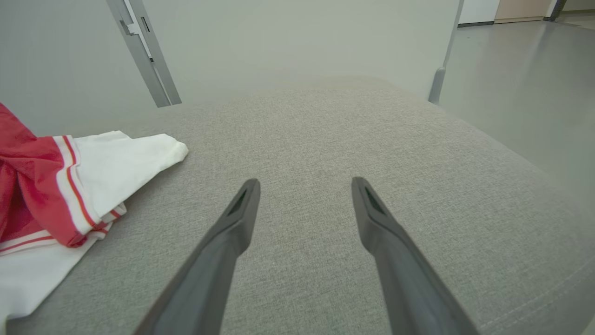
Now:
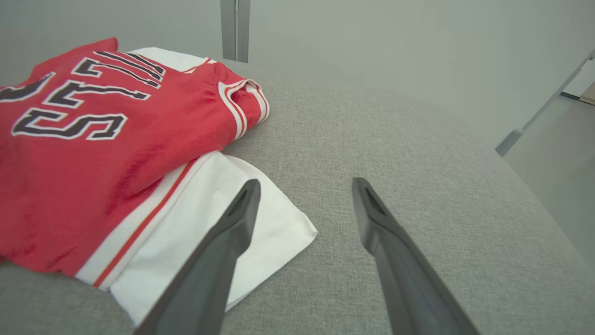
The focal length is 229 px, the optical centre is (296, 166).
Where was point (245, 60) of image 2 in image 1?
[181, 104]
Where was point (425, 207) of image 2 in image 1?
[342, 153]
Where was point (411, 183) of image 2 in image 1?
[328, 140]
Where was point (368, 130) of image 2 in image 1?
[287, 116]
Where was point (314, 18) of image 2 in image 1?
[224, 46]
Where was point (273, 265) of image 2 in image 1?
hidden
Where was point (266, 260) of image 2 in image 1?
hidden
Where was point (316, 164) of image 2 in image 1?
[245, 156]
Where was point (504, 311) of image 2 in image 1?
[423, 201]
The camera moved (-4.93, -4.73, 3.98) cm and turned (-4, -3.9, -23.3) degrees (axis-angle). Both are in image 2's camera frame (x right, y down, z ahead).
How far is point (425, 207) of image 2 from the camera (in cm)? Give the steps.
In image 1: (342, 153)
Lens distortion: small
Without the rotation = (342, 153) rotated by (4, 3.9, 23.3) degrees = (363, 160)
Shift in x = 363 - 425 = -62 px
Pixels from centre = 363 - 296 = 67 px
Depth = (focal length * move right - pixels from centre * move ahead) / shift = (229 * (-4.93) - 67 * 3.98) / (-62) = (-1128.97 - 266.66) / (-62) = -1395.63 / (-62) = 22.5 cm
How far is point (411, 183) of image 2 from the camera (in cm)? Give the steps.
In image 1: (328, 140)
Lens distortion: small
Without the rotation = (328, 140) rotated by (4, 3.9, 23.3) degrees = (355, 142)
Shift in x = 355 - 411 = -56 px
Pixels from centre = 355 - 296 = 59 px
Depth = (focal length * move right - pixels from centre * move ahead) / shift = (229 * (-4.93) - 59 * 3.98) / (-56) = (-1128.97 - 234.82) / (-56) = -1363.79 / (-56) = 24.4 cm
